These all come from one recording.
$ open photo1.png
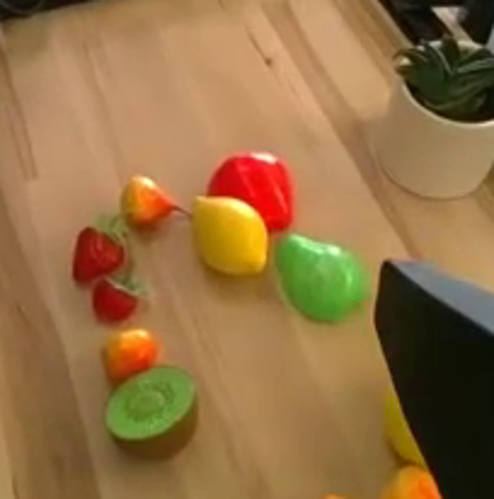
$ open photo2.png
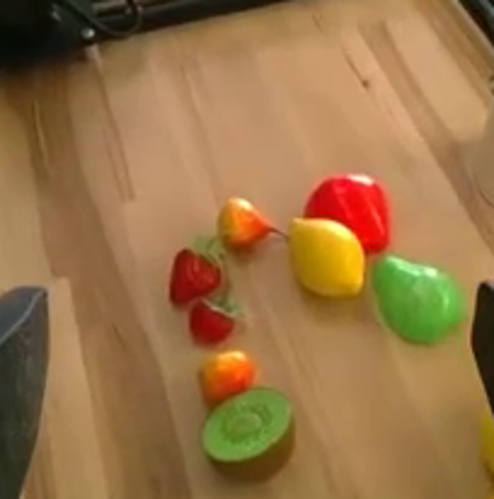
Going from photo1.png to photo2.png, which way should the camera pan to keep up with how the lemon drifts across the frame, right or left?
Right
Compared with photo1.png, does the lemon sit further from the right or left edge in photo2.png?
Left
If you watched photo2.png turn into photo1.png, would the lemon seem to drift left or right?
Left
